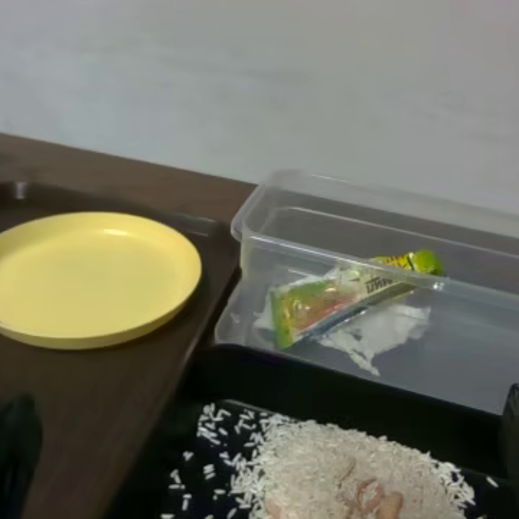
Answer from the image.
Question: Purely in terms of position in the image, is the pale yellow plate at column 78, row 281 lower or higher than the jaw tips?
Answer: higher

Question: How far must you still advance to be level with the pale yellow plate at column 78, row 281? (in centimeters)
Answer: 27.6

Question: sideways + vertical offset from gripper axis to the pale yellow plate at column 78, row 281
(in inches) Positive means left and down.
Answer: [6.1, 4.3]

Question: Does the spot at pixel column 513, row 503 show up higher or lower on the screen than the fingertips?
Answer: lower

